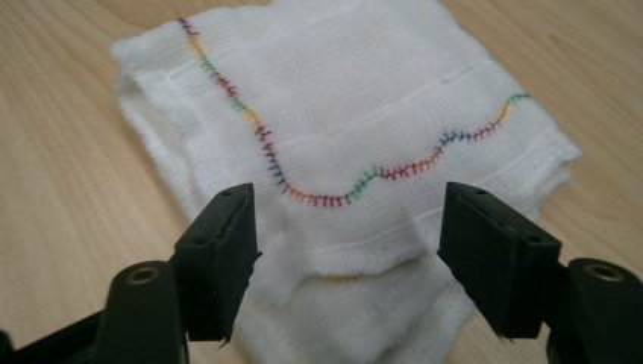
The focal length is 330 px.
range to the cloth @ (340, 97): 0.15 m
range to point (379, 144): 0.12 m
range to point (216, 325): 0.07 m
